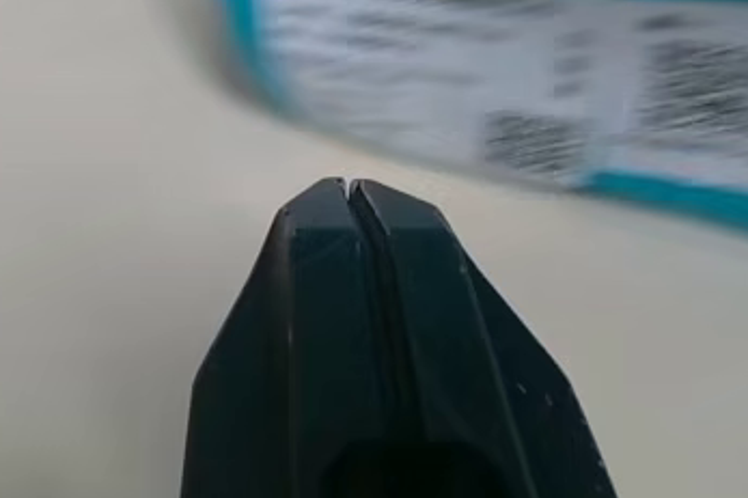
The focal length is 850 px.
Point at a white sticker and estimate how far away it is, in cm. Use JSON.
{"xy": [458, 70], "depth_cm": 13.1}
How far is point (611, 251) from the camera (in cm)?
13.9
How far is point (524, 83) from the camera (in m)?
0.13
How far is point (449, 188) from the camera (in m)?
0.15
